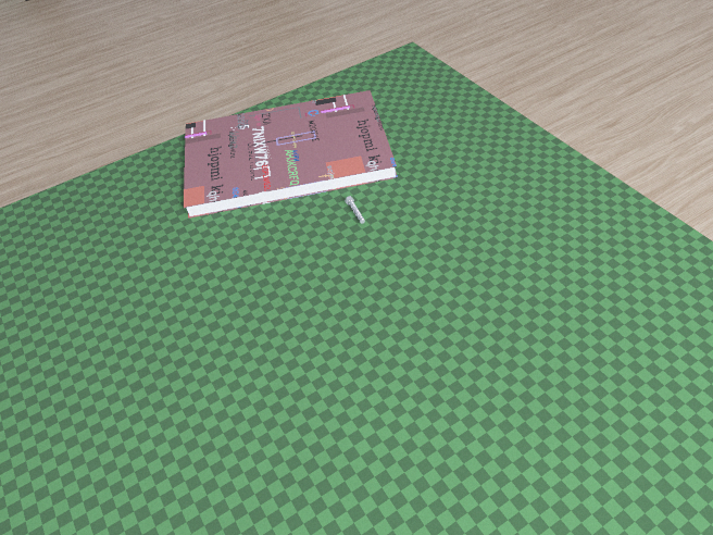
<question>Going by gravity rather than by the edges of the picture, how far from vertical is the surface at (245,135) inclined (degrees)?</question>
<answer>About 90 degrees.</answer>
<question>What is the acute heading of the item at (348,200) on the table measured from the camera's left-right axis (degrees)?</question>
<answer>About 68 degrees.</answer>
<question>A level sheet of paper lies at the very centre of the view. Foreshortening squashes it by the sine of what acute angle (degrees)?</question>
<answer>About 47 degrees.</answer>
